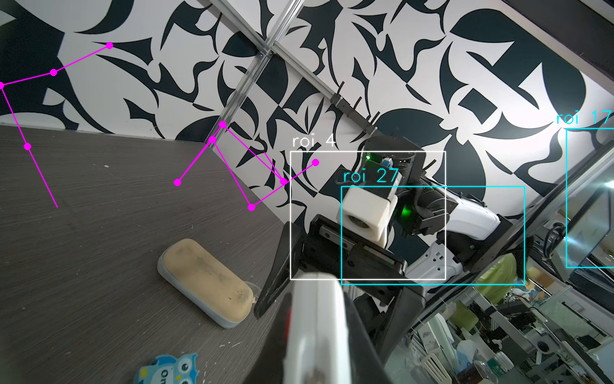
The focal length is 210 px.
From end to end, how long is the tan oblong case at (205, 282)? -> The real-world length of the tan oblong case at (205, 282) comes to approximately 17.8 centimeters.
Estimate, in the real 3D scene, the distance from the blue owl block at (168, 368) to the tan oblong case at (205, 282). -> The blue owl block at (168, 368) and the tan oblong case at (205, 282) are 11.3 centimeters apart.
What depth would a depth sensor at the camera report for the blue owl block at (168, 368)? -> The camera depth at the blue owl block at (168, 368) is 27.5 centimeters.
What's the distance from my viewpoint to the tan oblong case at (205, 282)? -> From where the picture was taken, the tan oblong case at (205, 282) is about 36.9 centimeters away.
